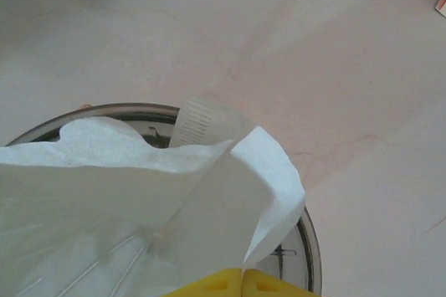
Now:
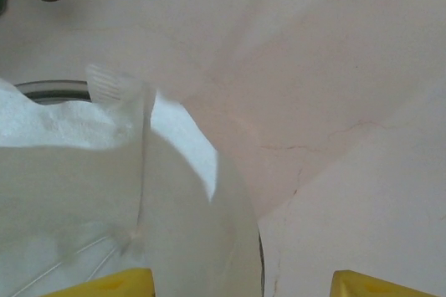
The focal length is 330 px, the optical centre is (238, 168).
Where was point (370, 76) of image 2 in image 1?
[380, 93]
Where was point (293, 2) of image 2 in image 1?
[318, 11]
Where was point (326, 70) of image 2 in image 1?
[341, 82]
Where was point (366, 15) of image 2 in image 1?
[384, 33]
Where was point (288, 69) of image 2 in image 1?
[305, 77]
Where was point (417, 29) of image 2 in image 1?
[428, 54]
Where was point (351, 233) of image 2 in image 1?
[345, 239]
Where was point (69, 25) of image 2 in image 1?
[90, 2]
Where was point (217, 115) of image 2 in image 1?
[233, 113]
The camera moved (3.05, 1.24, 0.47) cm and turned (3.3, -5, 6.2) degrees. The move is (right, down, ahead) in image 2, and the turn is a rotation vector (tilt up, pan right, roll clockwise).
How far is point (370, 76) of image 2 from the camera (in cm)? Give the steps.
In image 1: (380, 93)
Lens distortion: small
Corrected for the turn = (380, 93) rotated by (-3.3, 5, -6.2) degrees = (405, 93)
Parallax in x = 405 - 370 = 35 px
Pixels from centre = 405 - 238 = 167 px
Depth = (focal length * move right - pixels from centre * move ahead) / parallax = (330 * 3.05 - 167 * 0.47) / 35 = (1006.5 - 78.49) / 35 = 928.01 / 35 = 26.5 cm
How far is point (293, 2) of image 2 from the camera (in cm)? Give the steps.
In image 1: (318, 11)
Lens distortion: small
Corrected for the turn = (318, 11) rotated by (-3.3, 5, -6.2) degrees = (330, 21)
Parallax in x = 330 - 293 = 37 px
Pixels from centre = 330 - 238 = 92 px
Depth = (focal length * move right - pixels from centre * move ahead) / parallax = (330 * 3.05 - 92 * 0.47) / 37 = (1006.5 - 43.24) / 37 = 963.26 / 37 = 26.0 cm
